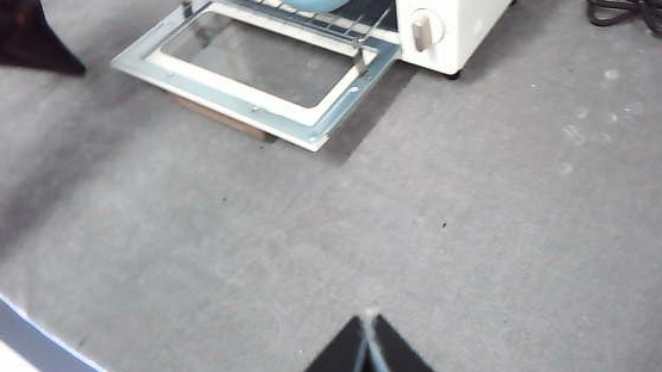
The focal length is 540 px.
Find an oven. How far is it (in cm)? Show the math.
Position in the image: (286, 70)
Endpoints: (130, 45), (477, 45)
Apparent size = 477 − 130 = 347 px
Actual size ≈ 39.5 cm
Depth = focal length × actual size / apparent size = 540 × 39.5 / 347 = 61.5 cm
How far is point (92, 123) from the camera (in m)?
0.617
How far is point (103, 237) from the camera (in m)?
0.523
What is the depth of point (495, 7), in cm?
57.4
